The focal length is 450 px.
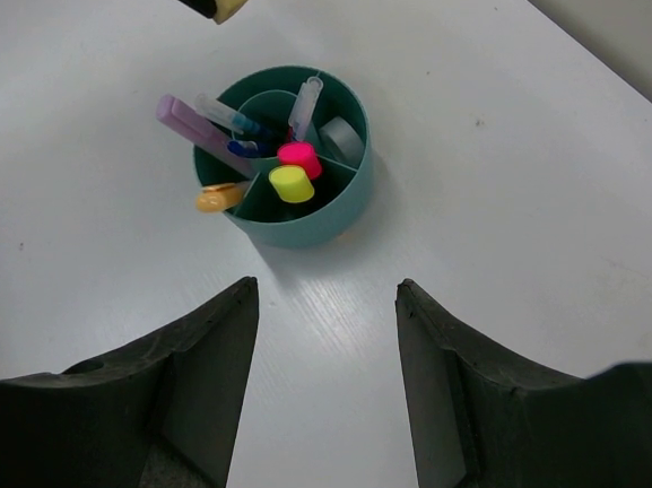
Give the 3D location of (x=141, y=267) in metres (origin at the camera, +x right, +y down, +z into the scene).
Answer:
(-0.185, 0.023, 0.454)

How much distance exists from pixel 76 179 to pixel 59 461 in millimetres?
520

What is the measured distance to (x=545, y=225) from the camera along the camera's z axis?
1.310 ft

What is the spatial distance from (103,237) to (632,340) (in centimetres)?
50.9

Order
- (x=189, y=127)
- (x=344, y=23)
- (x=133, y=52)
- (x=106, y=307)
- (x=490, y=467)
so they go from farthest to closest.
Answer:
(x=133, y=52) → (x=344, y=23) → (x=106, y=307) → (x=189, y=127) → (x=490, y=467)

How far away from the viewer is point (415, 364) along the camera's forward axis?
0.362 ft

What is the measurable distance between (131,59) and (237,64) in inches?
5.53

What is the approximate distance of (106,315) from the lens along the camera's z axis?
444mm

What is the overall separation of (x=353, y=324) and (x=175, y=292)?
0.581 feet

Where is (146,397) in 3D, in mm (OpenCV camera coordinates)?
(-27, 23, 69)

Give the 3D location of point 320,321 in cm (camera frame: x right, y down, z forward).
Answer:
(-0.5, 7.0, 40.7)

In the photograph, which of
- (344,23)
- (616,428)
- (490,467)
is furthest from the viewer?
(344,23)

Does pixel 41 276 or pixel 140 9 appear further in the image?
pixel 140 9

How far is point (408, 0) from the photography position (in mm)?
503

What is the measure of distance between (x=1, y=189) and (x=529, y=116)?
1.919 feet

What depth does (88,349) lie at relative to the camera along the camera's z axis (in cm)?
43.6

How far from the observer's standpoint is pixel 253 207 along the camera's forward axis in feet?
1.209

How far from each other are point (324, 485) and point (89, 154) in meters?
0.426

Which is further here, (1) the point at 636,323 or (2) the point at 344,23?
(2) the point at 344,23

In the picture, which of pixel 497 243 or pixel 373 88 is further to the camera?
pixel 373 88

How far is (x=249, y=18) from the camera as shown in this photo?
53.3cm

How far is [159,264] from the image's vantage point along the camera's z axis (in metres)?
0.451

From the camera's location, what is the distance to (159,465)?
75mm
